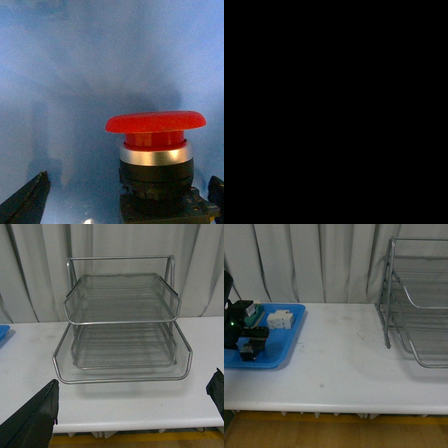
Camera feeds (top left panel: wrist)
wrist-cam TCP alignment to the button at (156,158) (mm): right 9, then up 23
